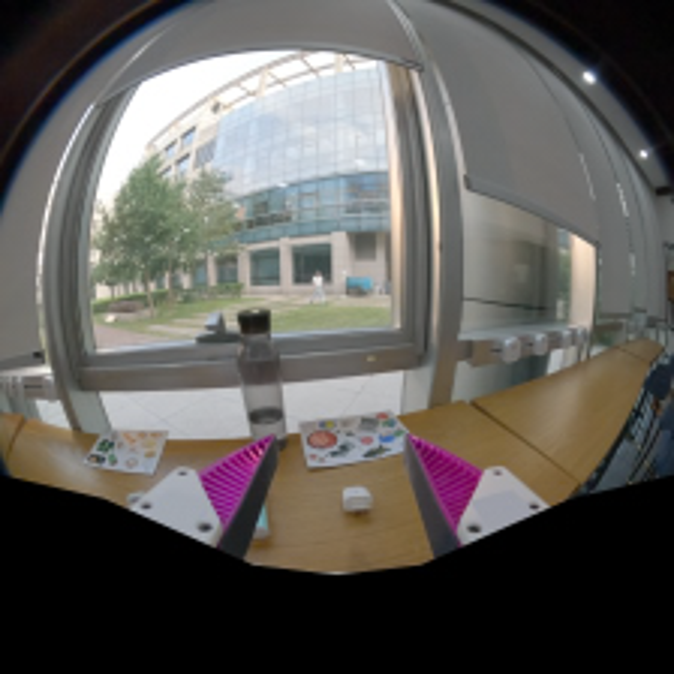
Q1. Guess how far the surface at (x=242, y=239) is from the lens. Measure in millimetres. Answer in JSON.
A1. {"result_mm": 515}

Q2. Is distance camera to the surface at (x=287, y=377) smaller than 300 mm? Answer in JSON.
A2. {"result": false}

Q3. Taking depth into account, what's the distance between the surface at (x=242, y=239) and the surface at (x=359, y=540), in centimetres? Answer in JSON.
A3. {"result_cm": 58.1}

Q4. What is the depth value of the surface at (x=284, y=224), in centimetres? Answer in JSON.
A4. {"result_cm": 52.8}

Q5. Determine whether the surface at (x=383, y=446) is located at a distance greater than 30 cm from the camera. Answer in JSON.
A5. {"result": true}

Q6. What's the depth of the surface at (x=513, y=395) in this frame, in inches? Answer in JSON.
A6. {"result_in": 23.2}

